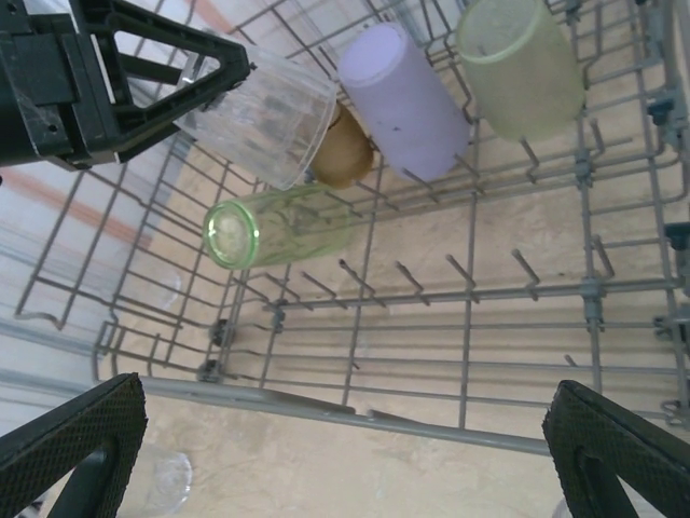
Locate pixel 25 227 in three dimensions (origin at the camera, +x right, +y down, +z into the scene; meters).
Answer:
(-0.532, -0.049, 0.706)

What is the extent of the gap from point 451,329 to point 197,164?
2.130ft

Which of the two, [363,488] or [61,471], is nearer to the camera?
[61,471]

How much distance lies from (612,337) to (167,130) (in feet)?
1.060

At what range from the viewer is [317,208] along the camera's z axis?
433 mm

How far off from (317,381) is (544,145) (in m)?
0.325

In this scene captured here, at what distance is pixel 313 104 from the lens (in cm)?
23.8

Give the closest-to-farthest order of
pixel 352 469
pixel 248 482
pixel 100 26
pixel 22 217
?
pixel 100 26 < pixel 352 469 < pixel 248 482 < pixel 22 217

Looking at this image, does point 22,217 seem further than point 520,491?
Yes

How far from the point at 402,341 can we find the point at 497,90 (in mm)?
230

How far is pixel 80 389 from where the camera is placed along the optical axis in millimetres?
758

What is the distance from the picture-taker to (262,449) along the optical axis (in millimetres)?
449

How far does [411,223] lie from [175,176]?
627 mm

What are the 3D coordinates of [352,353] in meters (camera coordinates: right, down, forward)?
(0.009, 0.097, 0.424)

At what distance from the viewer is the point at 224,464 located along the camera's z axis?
1.541 feet

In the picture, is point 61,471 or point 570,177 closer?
point 61,471

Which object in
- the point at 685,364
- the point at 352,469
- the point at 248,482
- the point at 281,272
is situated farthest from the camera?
the point at 281,272

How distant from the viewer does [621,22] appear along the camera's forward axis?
15.29 inches

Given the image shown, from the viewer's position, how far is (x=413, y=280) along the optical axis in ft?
1.362

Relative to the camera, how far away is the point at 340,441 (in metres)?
0.398

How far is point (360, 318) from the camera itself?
44.4cm

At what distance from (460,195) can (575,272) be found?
13.7 cm

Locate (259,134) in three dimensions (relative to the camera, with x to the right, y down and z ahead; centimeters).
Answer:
(-4.6, -6.7, 23.4)
